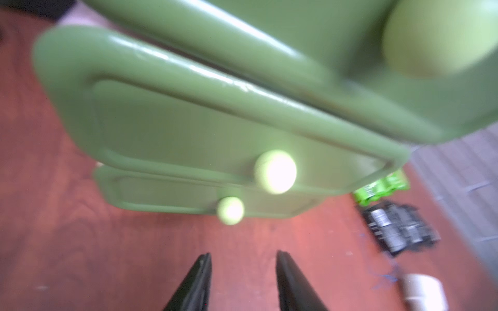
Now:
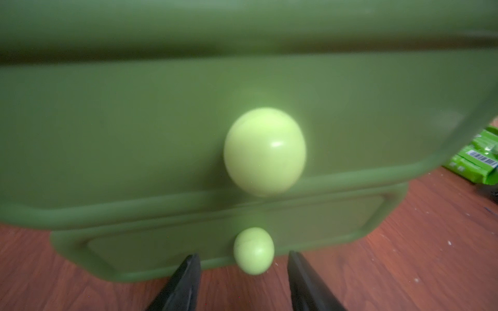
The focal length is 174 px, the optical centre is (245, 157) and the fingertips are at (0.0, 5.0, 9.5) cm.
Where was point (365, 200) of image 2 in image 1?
[300, 199]
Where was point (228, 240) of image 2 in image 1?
[213, 200]
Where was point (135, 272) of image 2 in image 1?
[137, 204]
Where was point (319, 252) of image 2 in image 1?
[262, 220]
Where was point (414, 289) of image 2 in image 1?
[305, 251]
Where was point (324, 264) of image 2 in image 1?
[263, 227]
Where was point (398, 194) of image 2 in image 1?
[319, 201]
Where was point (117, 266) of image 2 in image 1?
[127, 197]
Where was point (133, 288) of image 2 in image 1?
[125, 214]
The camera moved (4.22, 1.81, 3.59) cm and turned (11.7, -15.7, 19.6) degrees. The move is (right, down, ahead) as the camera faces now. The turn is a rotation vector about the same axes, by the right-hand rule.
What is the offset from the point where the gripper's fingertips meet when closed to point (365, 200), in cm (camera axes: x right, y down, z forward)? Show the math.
Match in image 1: (300, 199)
Lens distortion: small, but non-square pixels can throw off triangulation
Depth by eye: about 9.2 cm
Right of the camera: about 6.3 cm
Down from the camera: about 2.1 cm
Offset = (right, down, depth) - fingertips = (6.3, 2.1, 9.2) - (0.0, 5.0, 9.5) = (6.3, -2.9, -0.3) cm
Between the fingers? no
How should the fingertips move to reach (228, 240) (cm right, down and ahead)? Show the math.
Match in image 1: (213, 200)
Lens distortion: small
Corrected for the turn = (213, 200) rotated by (-11.7, 15.7, -19.6) degrees = (284, 240)
Disparity in x = 284 - 228 = 56 px
Pixels from centre = 284 - 245 = 39 px
Depth = (focal length * move right - pixels from centre * move ahead) / disparity = (174 * 4.22 - 39 * 3.59) / 56 = (734.28 - 140.01) / 56 = 594.27 / 56 = 10.6 cm
Right of the camera: about -1.1 cm
Down from the camera: about 4.7 cm
Offset = (right, down, depth) - fingertips = (-1.1, 4.7, 10.6) - (0.0, 5.0, 9.5) = (-1.1, -0.3, 1.1) cm
Between the fingers? maybe
